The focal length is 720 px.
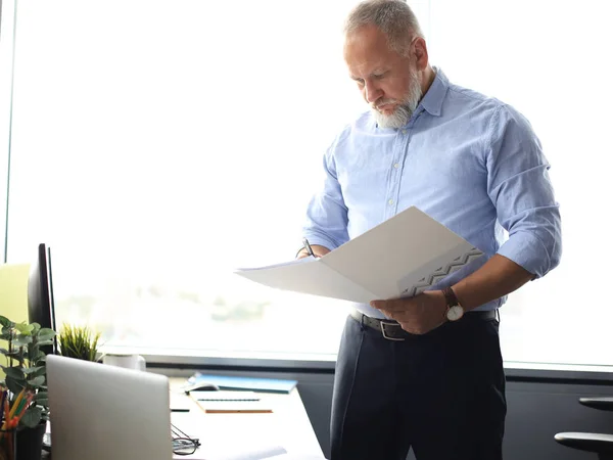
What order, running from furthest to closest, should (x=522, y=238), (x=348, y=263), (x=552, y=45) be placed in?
(x=552, y=45) → (x=522, y=238) → (x=348, y=263)

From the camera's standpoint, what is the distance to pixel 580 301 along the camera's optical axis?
2676mm

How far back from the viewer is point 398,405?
5.91 ft

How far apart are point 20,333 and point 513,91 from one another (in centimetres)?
200

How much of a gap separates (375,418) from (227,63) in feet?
5.25

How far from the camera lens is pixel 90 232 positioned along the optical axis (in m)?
2.89

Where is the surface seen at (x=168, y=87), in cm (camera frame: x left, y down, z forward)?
(55, -57, 287)

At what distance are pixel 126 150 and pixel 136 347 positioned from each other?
79 cm

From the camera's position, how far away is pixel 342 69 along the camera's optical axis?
280 centimetres

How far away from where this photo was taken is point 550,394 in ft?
8.44

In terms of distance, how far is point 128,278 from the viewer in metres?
2.86

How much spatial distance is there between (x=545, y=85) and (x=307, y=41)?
923 mm

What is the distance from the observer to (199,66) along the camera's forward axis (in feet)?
9.36

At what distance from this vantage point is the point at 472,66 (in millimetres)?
2719

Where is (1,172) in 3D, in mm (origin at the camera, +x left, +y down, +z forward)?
(1233, -233, 2902)

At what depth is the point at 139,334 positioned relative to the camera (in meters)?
2.87

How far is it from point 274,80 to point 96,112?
0.73m

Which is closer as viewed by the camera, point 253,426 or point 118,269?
point 253,426

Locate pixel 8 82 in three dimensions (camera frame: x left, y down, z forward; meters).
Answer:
(1.21, -0.60, 2.93)

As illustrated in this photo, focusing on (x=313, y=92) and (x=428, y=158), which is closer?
(x=428, y=158)

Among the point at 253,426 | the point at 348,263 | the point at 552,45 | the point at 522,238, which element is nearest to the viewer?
the point at 348,263

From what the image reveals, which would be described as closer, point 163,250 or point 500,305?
point 500,305

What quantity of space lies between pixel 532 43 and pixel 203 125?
4.25 feet
